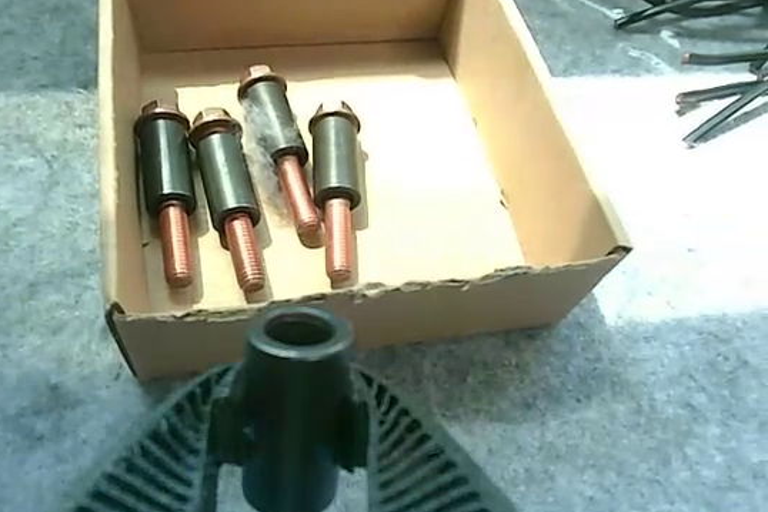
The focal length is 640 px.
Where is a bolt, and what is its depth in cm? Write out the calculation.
Pixel: (160, 130)
Endpoints: (144, 195), (194, 191)
Apparent span = sqrt((194 - 144)^2 + (195 - 191)^2) = 50 px
Actual span: about 1.7 cm
Distance from the camera = focal length * actual span / apparent span = 640 * 1.7 / 50 = 21.8 cm
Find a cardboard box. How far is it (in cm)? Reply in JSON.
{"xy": [487, 234], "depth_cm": 25.2}
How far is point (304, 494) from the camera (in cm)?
11.4
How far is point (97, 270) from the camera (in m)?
0.226
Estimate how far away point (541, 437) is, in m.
0.213
